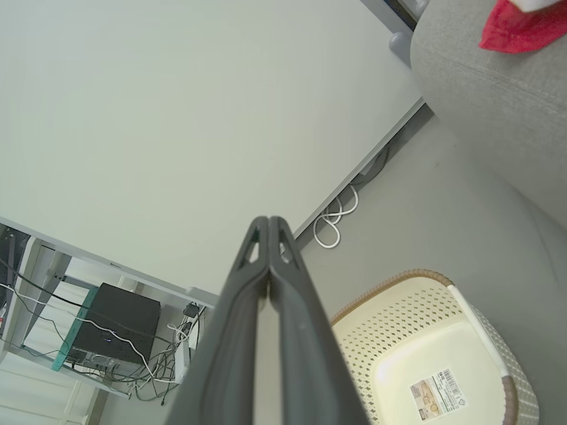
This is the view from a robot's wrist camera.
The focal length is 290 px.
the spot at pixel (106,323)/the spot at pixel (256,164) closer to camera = the spot at pixel (256,164)
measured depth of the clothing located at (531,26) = 205 mm
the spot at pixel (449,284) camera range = 380 mm
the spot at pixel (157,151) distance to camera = 710 mm
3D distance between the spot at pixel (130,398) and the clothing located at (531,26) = 2334 mm
